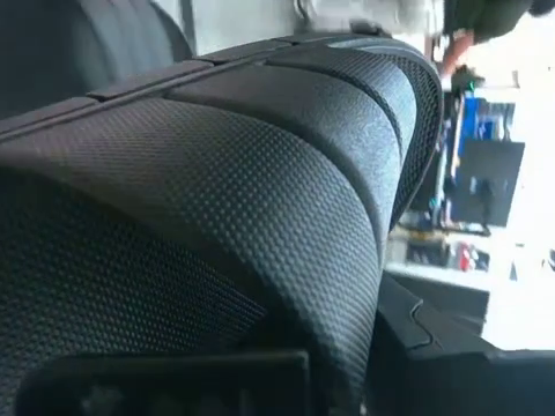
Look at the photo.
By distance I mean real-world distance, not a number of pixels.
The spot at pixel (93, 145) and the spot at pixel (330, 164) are 4.2 cm apart.
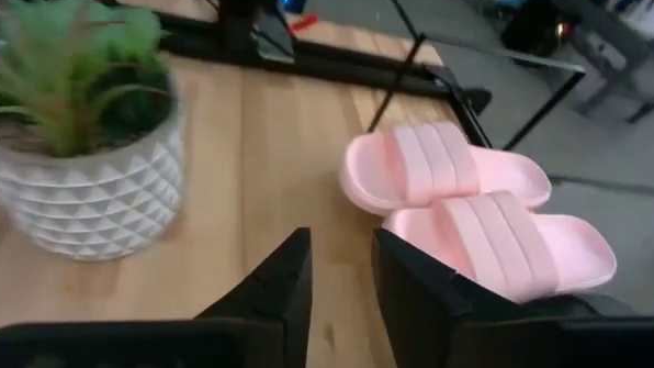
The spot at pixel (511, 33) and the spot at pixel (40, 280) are 378.0 cm apart.
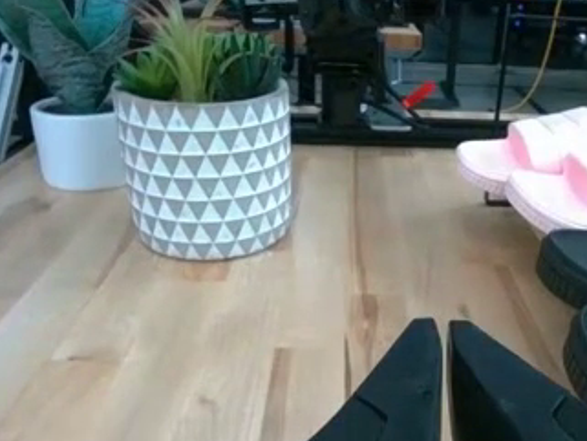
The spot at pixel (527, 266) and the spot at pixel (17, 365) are 35.9 cm apart.
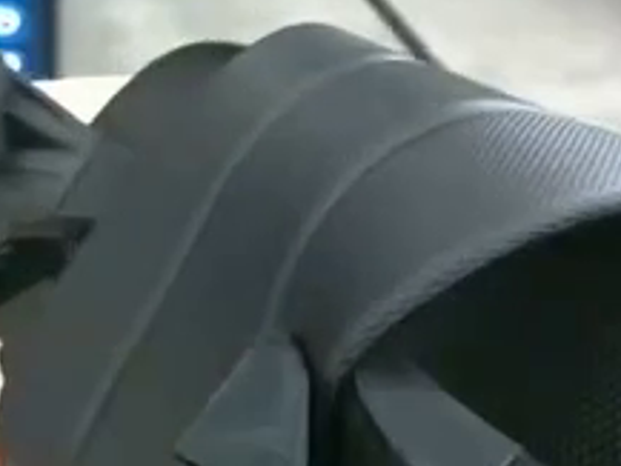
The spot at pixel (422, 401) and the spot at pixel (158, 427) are 5.0 cm apart.
